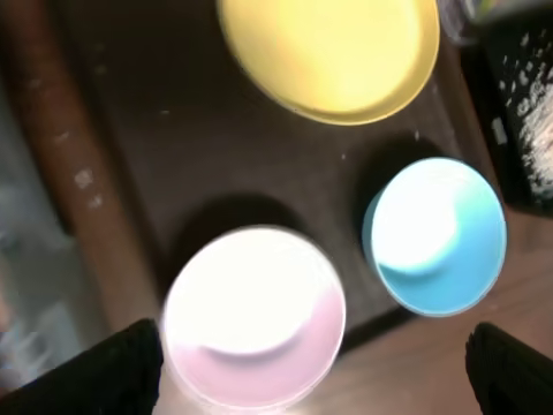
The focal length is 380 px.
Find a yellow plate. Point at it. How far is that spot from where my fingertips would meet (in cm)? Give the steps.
Where the fingertips would meet: at (312, 340), depth ≈ 9.5 cm
Yellow plate: at (338, 55), depth ≈ 31.5 cm
Ahead = object depth − fingertip depth = 31.5 − 9.5 = 22.0 cm
Right of the fingertips ≈ 1.9 cm
Down from the fingertips ≈ -16.2 cm
Distance = √(ahead² + right² + down²) = √(22.0² + 1.9² + (-16.2)²) = 27.4 cm
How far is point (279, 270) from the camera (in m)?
0.281
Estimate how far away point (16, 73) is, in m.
0.249
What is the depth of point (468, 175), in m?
0.299
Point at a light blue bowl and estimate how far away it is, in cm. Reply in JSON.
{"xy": [434, 232], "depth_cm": 33.6}
